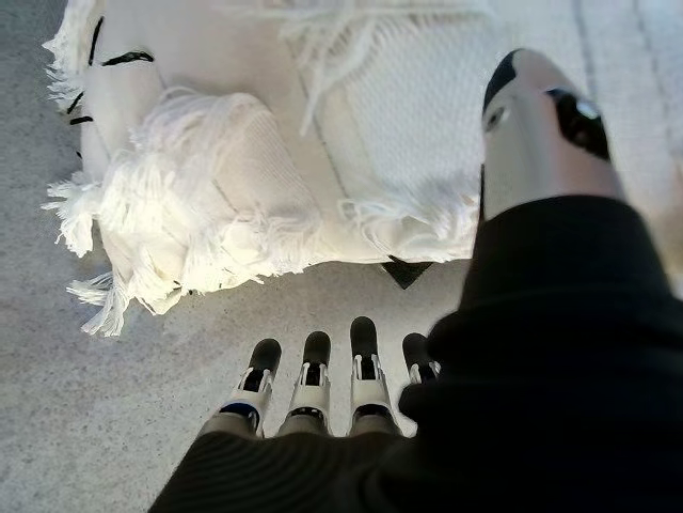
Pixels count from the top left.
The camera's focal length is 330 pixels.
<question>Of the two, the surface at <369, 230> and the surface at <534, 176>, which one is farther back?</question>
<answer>the surface at <369, 230></answer>
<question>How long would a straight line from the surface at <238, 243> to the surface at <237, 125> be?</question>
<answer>8 centimeters</answer>
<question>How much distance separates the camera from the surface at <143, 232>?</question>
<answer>22 centimeters</answer>
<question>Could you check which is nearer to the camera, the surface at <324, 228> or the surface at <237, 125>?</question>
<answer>the surface at <237, 125></answer>
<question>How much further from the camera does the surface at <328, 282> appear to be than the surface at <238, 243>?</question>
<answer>19 centimeters</answer>
